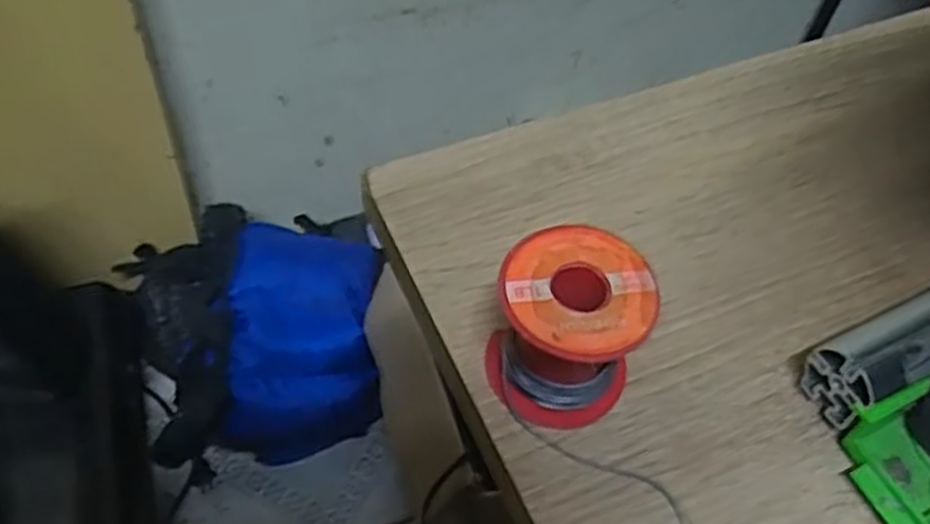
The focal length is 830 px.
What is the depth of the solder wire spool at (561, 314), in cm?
29.7
